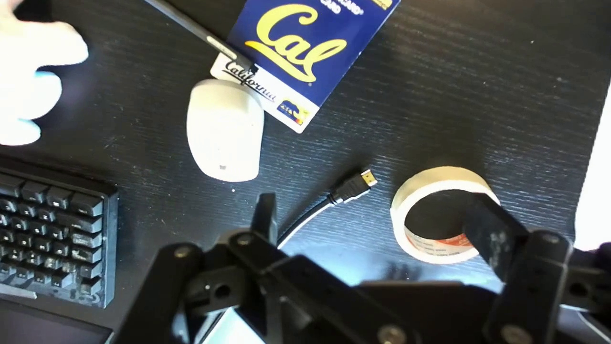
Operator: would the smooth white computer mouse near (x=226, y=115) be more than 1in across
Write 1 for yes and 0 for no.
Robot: 1
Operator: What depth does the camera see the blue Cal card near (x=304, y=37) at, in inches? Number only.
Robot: 10.8
